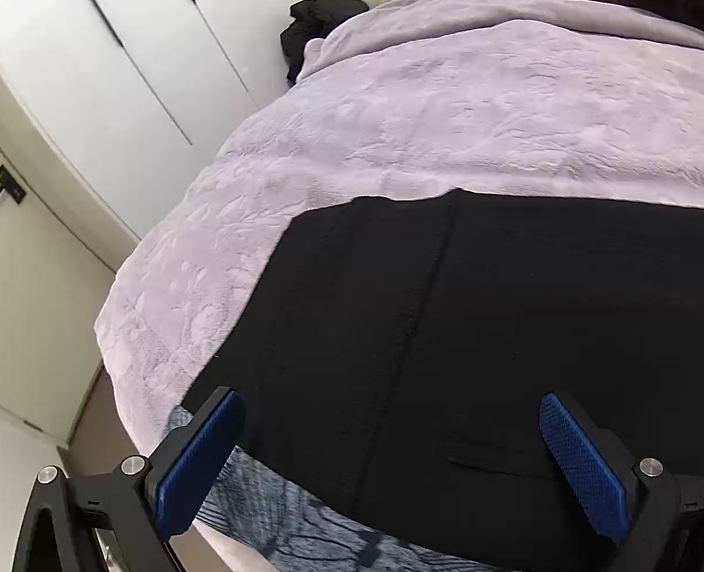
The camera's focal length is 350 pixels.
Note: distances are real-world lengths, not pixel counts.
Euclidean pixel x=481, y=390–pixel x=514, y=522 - 5 centimetres.
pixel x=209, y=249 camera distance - 25 centimetres.
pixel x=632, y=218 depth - 12 centimetres.
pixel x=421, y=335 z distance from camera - 13 centimetres.
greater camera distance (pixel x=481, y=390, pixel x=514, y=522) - Pixel x=481, y=390.
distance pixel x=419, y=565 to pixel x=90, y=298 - 178 centimetres.
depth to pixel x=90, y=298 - 133 centimetres.
